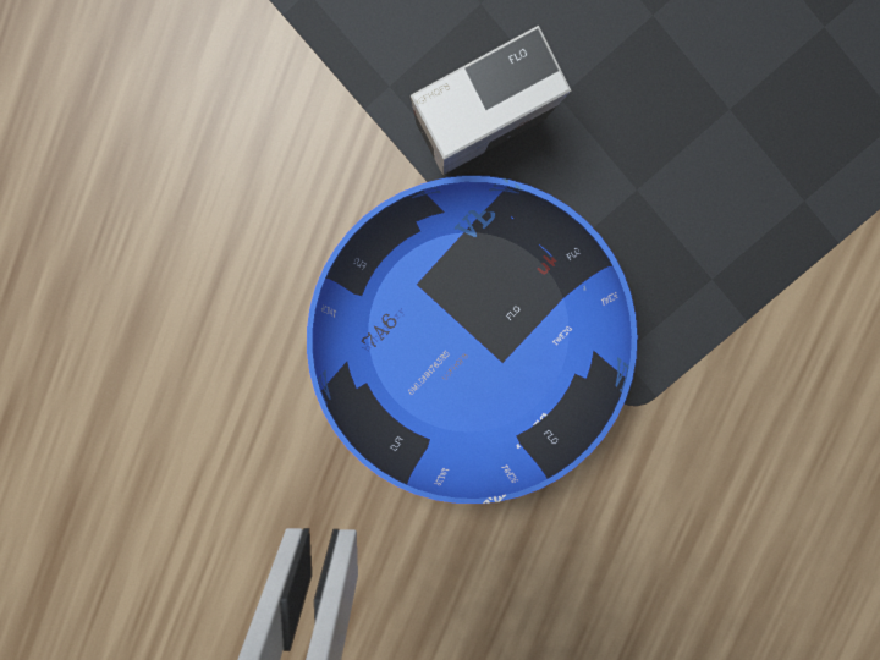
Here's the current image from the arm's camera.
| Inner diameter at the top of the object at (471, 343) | 0.120m |
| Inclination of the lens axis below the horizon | 83° |
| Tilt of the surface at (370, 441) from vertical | 25° |
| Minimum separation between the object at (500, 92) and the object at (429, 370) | 0.004m |
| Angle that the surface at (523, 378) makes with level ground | 0° |
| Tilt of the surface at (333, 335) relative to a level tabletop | 58° |
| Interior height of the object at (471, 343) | 0.032m |
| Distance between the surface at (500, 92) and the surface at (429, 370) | 0.122m |
